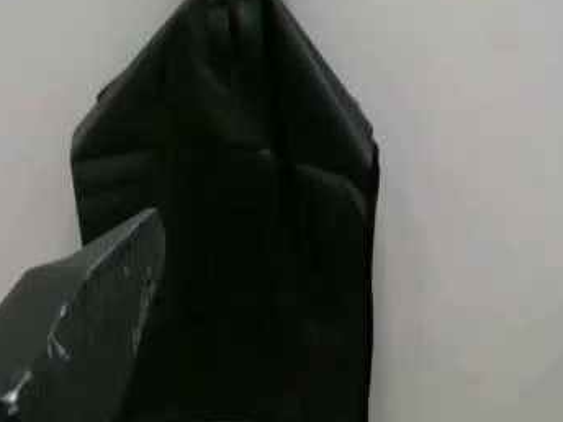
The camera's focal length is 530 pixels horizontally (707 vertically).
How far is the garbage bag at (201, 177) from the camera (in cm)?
47.4
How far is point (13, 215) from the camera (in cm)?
55.9
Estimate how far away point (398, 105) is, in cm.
52.3
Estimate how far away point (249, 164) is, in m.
0.522
